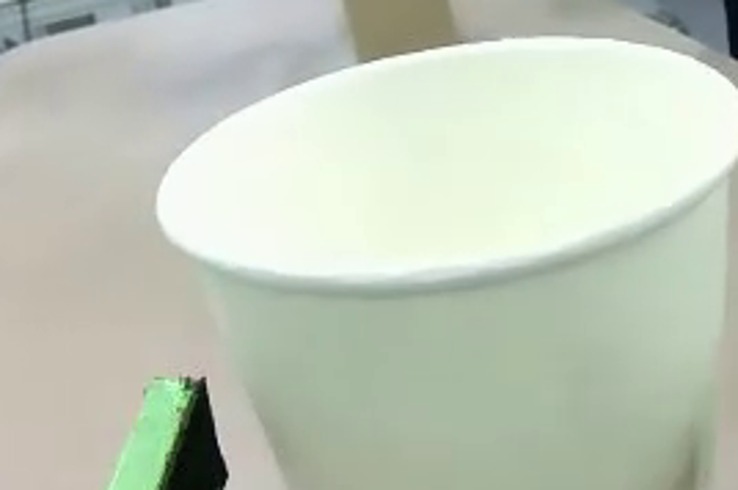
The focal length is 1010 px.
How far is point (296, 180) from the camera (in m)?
0.176
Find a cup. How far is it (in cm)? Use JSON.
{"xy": [370, 188], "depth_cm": 18.7}
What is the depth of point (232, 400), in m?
0.380
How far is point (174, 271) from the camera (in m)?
0.497
